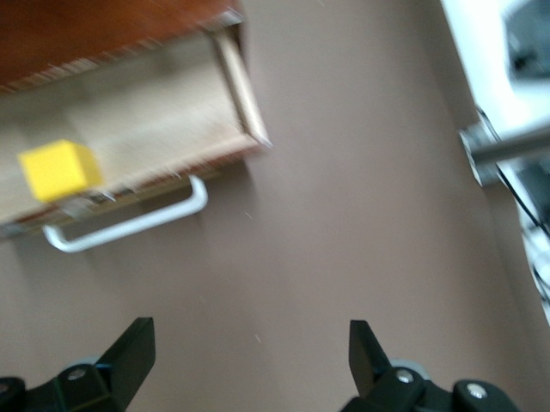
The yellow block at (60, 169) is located 28 centimeters from the end effector's fingertips.
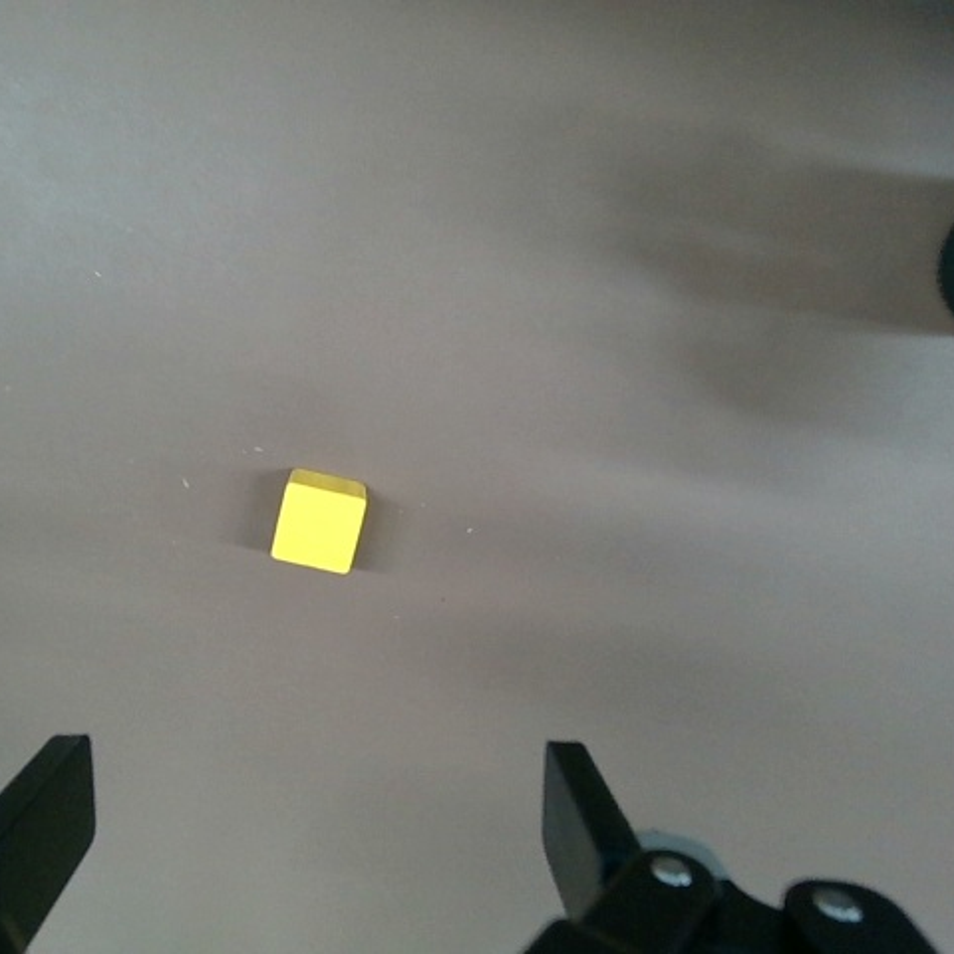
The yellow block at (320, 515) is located 31 centimeters from the end effector's fingertips.
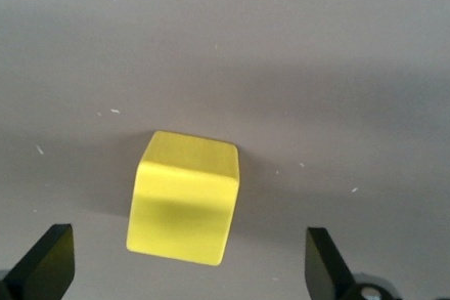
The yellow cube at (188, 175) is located 3 centimeters from the end effector's fingertips.
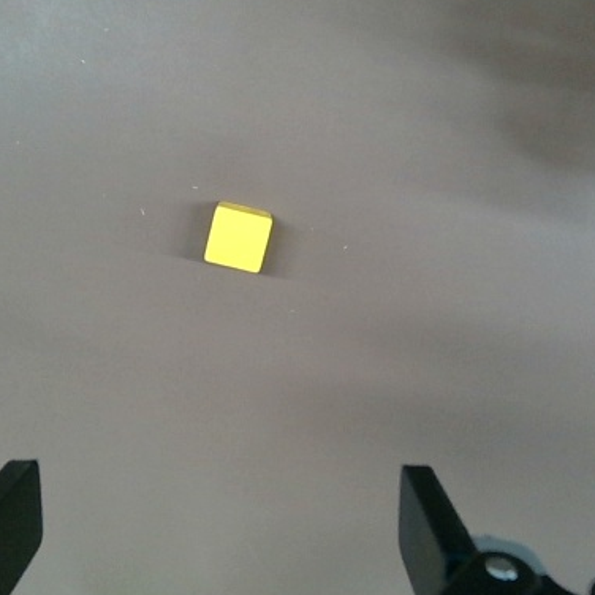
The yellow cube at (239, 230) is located 38 centimeters from the end effector's fingertips.
